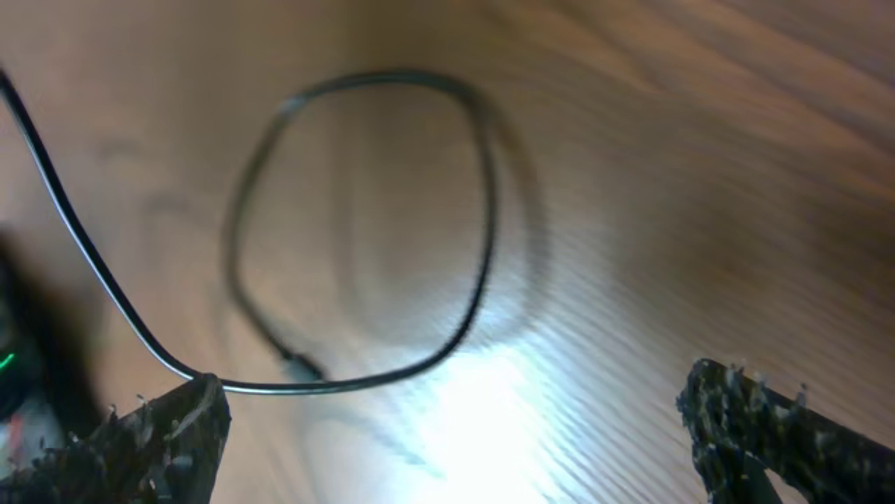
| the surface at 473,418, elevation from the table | 0 centimeters. |
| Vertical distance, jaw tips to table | 9 centimeters. |
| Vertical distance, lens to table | 18 centimeters. |
